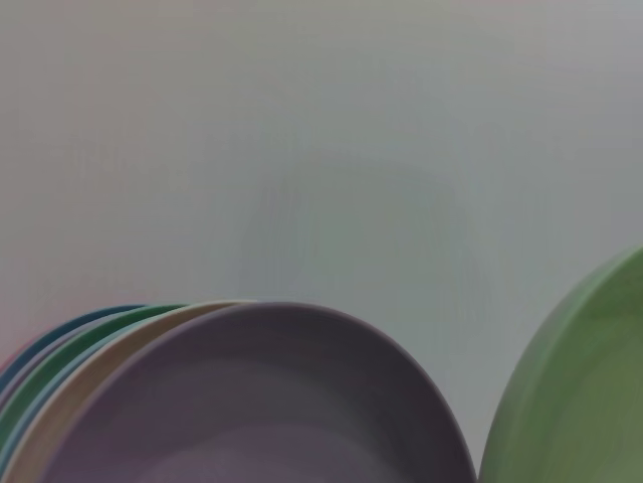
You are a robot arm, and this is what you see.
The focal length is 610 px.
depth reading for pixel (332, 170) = 47.0 centimeters
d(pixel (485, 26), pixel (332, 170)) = 18.9 centimeters
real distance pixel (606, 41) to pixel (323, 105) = 28.0 centimeters
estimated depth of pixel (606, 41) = 55.6 centimeters
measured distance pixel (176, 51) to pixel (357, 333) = 27.2 centimeters
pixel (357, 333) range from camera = 26.6 centimeters
